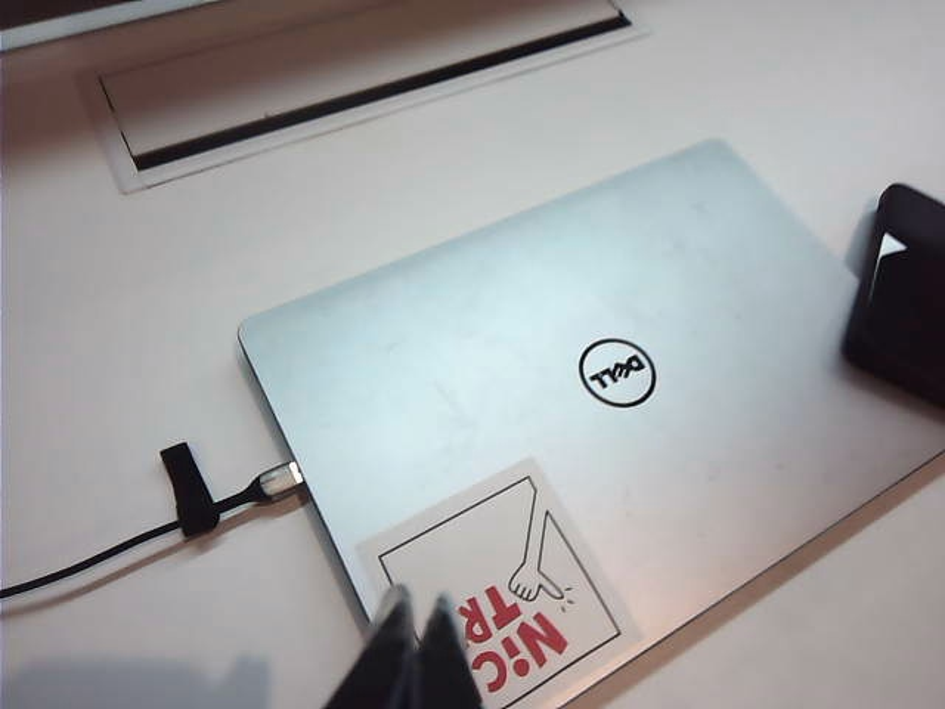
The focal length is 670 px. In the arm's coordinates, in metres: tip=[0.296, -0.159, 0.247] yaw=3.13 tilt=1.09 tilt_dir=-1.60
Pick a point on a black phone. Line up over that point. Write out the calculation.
Black phone: pixel (894, 338)
Where the gripper would land: below the image
Error right in the image ≈ 0.231 m
Error up in the image ≈ 0.185 m
Image right, in the arm's axes = (cos(yaw), sin(yaw)) = (cos(3.13), sin(3.13)) = (-1.000, 0.012)
Image up, in the arm's axes = (-sin(yaw), cos(yaw)) = (-0.012, -1.000)
Move = error right × image right + error up × image up = 0.231 × (-1.000, 0.012) + 0.185 × (-0.012, -1.000) = (-0.233, -0.182) m
New position = tip + move = (0.296, -0.159) + (-0.233, -0.182) = (0.063, -0.341) m
Distance to move = √((-0.233)² + (-0.182)²) = 0.296 m
Already lined up (within 0.02 m)? 0.296 ≥ 0.02, so no
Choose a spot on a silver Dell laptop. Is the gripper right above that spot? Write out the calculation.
Silver Dell laptop: pixel (631, 336)
Where the gripper would land: below the image
Error right in the image ≈ 0.093 m
Error up in the image ≈ 0.184 m
Image right, in the arm's axes = (cos(yaw), sin(yaw)) = (cos(3.13), sin(3.13)) = (-1.000, 0.012)
Image up, in the arm's axes = (-sin(yaw), cos(yaw)) = (-0.012, -1.000)
Move = error right × image right + error up × image up = 0.093 × (-1.000, 0.012) + 0.184 × (-0.012, -1.000) = (-0.095, -0.183) m
New position = tip + move = (0.296, -0.159) + (-0.095, -0.183) = (0.201, -0.342) m
Distance to move = √((-0.095)² + (-0.183)²) = 0.206 m
Lined up (within 0.02 m)? 0.206 ≥ 0.02, so no
